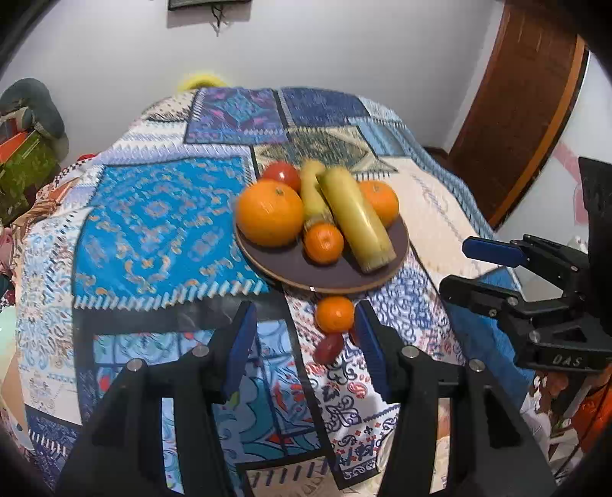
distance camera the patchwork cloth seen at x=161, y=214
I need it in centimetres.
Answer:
around 23.7 centimetres
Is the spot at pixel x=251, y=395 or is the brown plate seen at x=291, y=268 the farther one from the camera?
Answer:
the brown plate seen at x=291, y=268
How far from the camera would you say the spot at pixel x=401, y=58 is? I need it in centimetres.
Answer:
around 108.2 centimetres
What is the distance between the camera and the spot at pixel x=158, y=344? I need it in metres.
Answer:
around 0.156 metres
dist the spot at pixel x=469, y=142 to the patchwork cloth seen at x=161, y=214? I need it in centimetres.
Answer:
around 228.1 centimetres
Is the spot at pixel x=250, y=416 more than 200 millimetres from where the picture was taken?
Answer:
no
